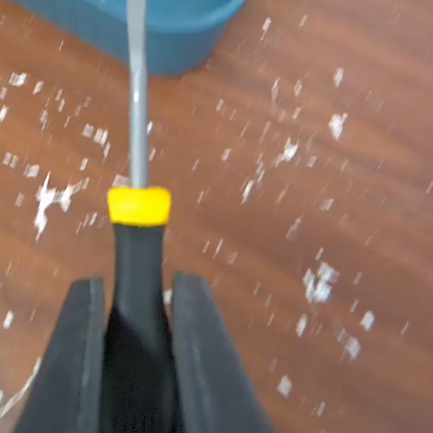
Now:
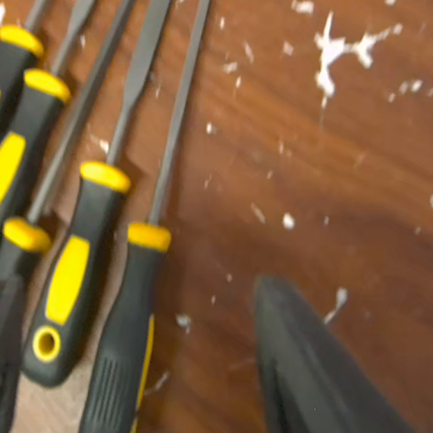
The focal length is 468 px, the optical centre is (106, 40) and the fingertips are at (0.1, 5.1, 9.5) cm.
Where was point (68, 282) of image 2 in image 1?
out of view
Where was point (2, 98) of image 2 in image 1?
out of view
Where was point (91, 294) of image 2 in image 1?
out of view
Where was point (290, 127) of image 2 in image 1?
[16, 254]
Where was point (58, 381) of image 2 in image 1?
out of view
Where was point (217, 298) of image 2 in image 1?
out of view
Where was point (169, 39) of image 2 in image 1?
out of view
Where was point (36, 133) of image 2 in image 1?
out of view
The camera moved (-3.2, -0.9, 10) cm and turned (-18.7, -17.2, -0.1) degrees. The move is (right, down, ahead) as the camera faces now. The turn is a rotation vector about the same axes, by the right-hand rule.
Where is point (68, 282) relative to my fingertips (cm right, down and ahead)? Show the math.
In image 1: out of view, so can't triangulate
Estimated depth ≈ 14.2 cm
Right of the camera ≈ -1.1 cm
Down from the camera ≈ 6.9 cm
From the fingertips = (right, down, depth) − fingertips = (-1.1, 6.9, 14.2) − (0.1, 5.1, 9.5) = (-1.2, 1.8, 4.7) cm
Is that point where the fingertips would close? no
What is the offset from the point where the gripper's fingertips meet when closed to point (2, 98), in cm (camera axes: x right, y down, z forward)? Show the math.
In image 1: out of view, so can't triangulate
Estimated depth ≈ 17.0 cm
Right of the camera = (x − centre x) × depth / focal length = (2 − 106) × 17.0 / 468 = -3.8 cm
Down from the camera = (y − centre y) × depth / focal length = (98 − 40) × 17.0 / 468 = 2.1 cm
From the fingertips = (right, down, depth) − fingertips = (-3.8, 2.1, 17.0) − (0.1, 5.1, 9.5) = (-3.9, -3.0, 7.5) cm
Is that point where the fingertips would close? no
